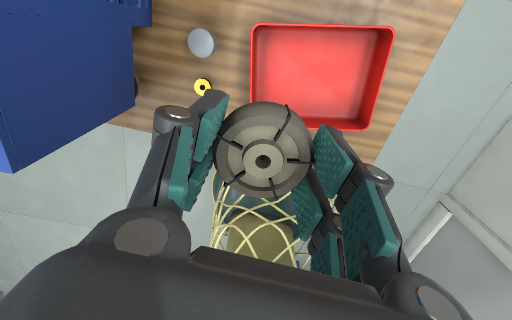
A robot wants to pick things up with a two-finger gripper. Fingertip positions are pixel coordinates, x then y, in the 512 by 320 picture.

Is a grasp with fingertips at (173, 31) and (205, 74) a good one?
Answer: No

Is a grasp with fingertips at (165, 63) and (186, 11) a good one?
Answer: No

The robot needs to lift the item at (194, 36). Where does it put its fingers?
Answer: [[199, 18], [209, 64]]

